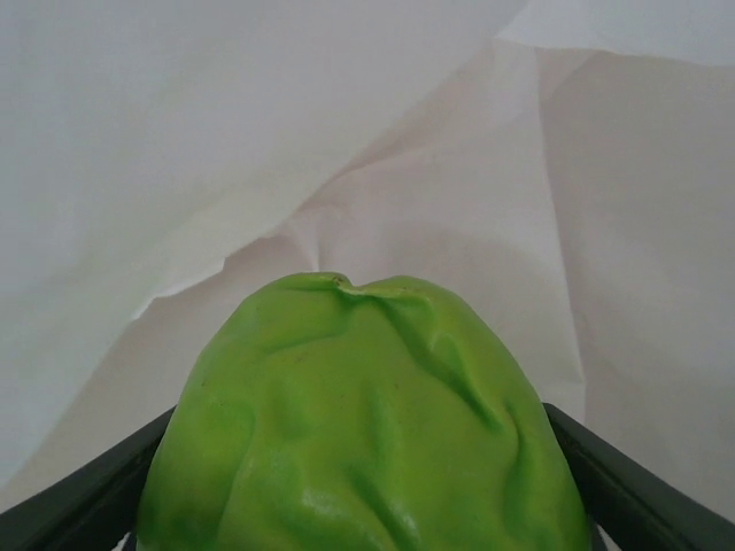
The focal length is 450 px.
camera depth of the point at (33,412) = 199 mm
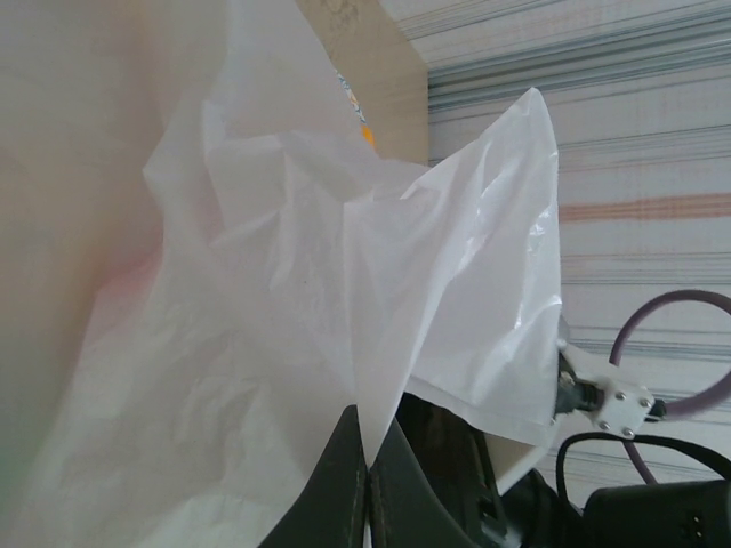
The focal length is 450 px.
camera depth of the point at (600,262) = 726 mm
